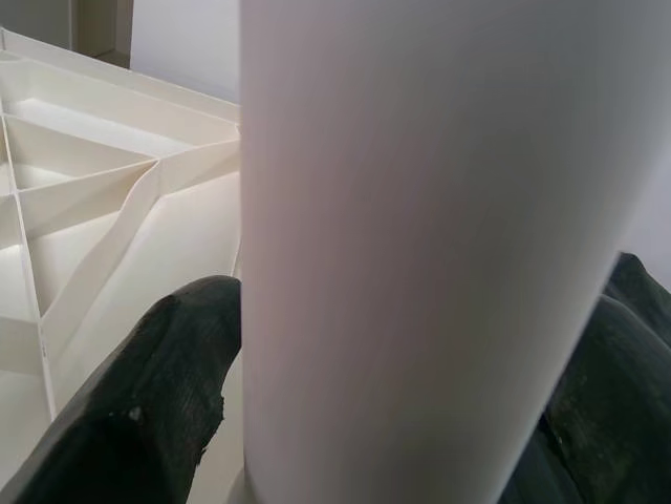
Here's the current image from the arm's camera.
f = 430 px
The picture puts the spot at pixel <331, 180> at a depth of 0.046 m.
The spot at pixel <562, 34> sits 0.037 m from the camera.
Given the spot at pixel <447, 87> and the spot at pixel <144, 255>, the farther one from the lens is the spot at pixel <144, 255>.
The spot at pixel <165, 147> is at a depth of 0.337 m.
